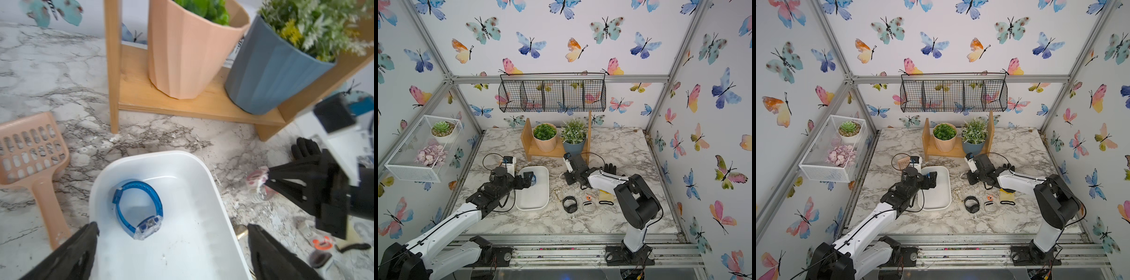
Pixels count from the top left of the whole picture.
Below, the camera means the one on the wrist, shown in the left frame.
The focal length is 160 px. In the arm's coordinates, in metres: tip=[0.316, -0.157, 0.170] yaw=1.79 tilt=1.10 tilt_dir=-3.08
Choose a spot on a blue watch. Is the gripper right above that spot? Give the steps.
Blue watch: pixel (138, 210)
Spot straight below the gripper: (139, 246)
Error right in the image ~ -0.006 m
Error up in the image ~ 0.044 m
Image right, in the arm's axes = (cos(yaw), sin(yaw)) = (cos(1.79), sin(1.79)) = (-0.217, 0.976)
Image up, in the arm's axes = (-sin(yaw), cos(yaw)) = (-0.976, -0.217)
Move = error right * image right + error up * image up = -0.006 * (-0.217, 0.976) + 0.044 * (-0.976, -0.217) = (-0.042, -0.015) m
Target = tip + move = (0.316, -0.157) + (-0.042, -0.015) = (0.274, -0.172) m
Length of the move = sqrt((-0.042)**2 + (-0.015)**2) = 0.045 m
Lined up (within 0.02 m)? 0.045 >= 0.02, so no
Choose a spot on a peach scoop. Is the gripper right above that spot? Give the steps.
Peach scoop: pixel (24, 155)
Spot straight below the gripper: (139, 246)
Error right in the image ~ -0.183 m
Error up in the image ~ 0.108 m
Image right, in the arm's axes = (cos(yaw), sin(yaw)) = (cos(1.79), sin(1.79)) = (-0.217, 0.976)
Image up, in the arm's axes = (-sin(yaw), cos(yaw)) = (-0.976, -0.217)
Move = error right * image right + error up * image up = -0.183 * (-0.217, 0.976) + 0.108 * (-0.976, -0.217) = (-0.066, -0.202) m
Target = tip + move = (0.316, -0.157) + (-0.066, -0.202) = (0.250, -0.359) m
Length of the move = sqrt((-0.066)**2 + (-0.202)**2) = 0.213 m
Lined up (within 0.02 m)? 0.213 >= 0.02, so no
